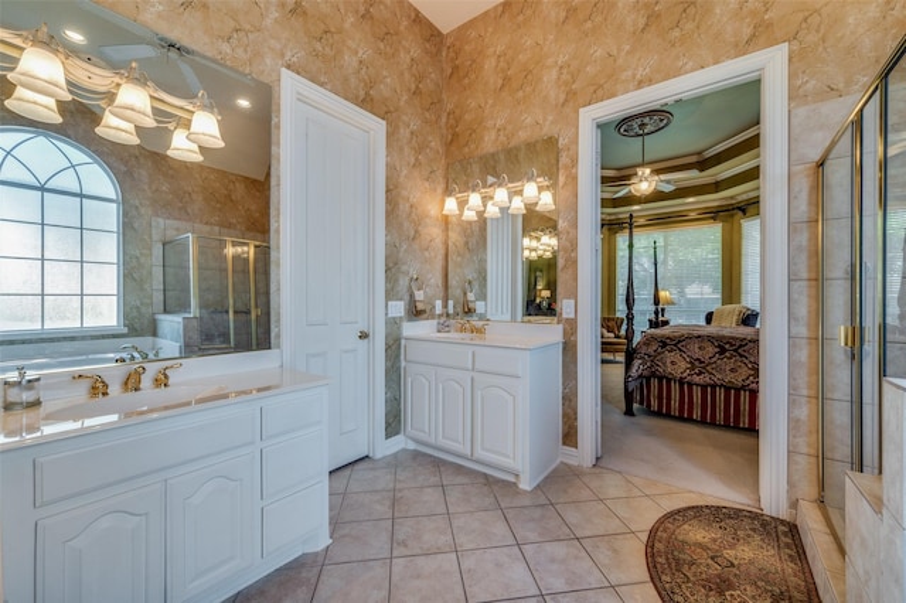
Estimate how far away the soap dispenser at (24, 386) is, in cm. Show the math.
Endpoints: (21, 366), (21, 409)
Real span ≈ 14.1 cm
Apparent span = 409 - 366 = 43 px
Focal length ≈ 370 px
Depth = focal length × real span / apparent span = 370 × 14.1 / 43 = 121.3 cm
